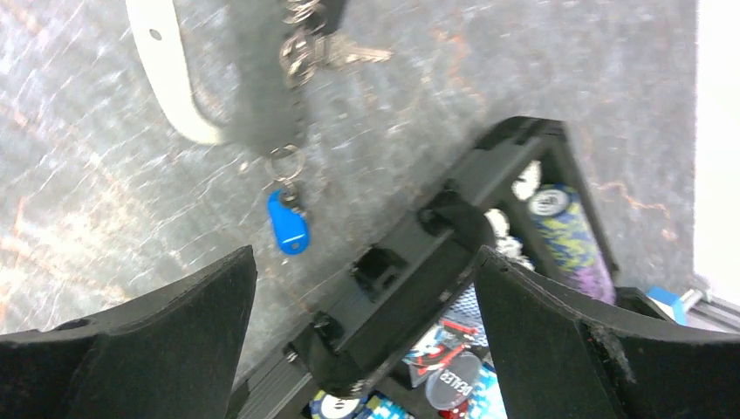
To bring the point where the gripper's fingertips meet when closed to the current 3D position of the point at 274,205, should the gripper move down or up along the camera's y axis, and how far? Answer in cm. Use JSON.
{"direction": "up", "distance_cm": 2.0}

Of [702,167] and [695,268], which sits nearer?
[702,167]

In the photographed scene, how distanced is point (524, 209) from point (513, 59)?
12.3cm

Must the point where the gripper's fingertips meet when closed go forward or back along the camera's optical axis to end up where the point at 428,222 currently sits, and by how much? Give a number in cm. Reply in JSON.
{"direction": "forward", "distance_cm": 9.8}

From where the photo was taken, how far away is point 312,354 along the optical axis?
22.0 centimetres

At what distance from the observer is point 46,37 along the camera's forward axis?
0.18 m

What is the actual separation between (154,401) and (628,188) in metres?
0.48

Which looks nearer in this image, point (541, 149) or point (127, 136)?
point (127, 136)

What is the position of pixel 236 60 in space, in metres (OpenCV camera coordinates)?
(-0.077, -0.088, 0.220)

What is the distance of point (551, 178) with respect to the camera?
0.951ft

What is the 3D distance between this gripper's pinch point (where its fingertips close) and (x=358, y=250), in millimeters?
142

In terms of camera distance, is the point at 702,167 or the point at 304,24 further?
the point at 702,167

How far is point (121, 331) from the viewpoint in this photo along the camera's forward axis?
2.75 inches

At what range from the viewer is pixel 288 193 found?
25.4 cm

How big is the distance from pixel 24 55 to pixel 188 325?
0.600 feet

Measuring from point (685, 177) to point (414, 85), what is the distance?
405 mm

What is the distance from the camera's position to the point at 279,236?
257 millimetres

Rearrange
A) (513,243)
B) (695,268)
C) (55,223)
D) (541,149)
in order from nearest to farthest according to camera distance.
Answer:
(55,223), (541,149), (513,243), (695,268)

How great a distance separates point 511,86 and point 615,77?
0.430 ft

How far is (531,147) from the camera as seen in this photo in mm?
256

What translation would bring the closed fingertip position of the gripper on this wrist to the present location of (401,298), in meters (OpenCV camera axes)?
(0.021, 0.035, 0.073)

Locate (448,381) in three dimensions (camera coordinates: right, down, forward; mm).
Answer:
(61, 130, 285)

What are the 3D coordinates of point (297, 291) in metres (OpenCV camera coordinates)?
(-0.052, 0.059, 0.278)

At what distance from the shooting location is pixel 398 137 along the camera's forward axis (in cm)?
27.8

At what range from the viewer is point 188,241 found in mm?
237

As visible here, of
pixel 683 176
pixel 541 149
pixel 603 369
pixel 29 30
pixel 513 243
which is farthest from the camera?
pixel 683 176

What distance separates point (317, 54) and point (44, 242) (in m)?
0.19
